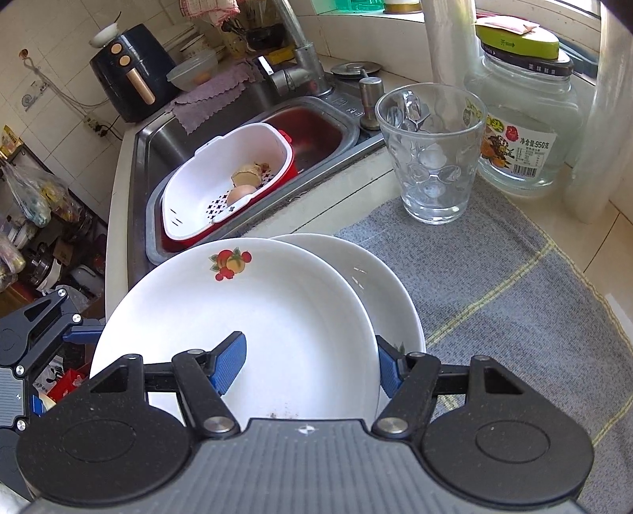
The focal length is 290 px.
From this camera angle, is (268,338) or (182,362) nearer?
(182,362)

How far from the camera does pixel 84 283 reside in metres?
1.460

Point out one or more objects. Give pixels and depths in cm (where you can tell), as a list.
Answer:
- glass cup [431,154]
- white colander basket [222,186]: 48.0 cm
- glass jar [522,127]
- sink [317,135]: 37.9 cm

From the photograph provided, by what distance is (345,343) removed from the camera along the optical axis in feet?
0.462

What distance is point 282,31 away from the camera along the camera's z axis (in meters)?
0.568

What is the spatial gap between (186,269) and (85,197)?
181.6cm

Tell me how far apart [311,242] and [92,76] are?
1.689m

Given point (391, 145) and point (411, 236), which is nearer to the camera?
point (391, 145)

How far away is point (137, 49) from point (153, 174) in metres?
0.479

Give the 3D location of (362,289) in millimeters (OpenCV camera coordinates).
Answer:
(33, 11, 173)

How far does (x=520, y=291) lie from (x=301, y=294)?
0.534ft

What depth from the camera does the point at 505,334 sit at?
0.167 meters

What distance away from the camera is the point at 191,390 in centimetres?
6.8

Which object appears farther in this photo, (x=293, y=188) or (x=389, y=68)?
(x=389, y=68)

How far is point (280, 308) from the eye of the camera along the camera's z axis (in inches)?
6.80

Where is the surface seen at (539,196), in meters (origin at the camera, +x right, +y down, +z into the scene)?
(0.222, -0.071, 0.208)

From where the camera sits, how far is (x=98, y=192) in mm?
1425

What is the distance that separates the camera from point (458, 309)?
0.618ft
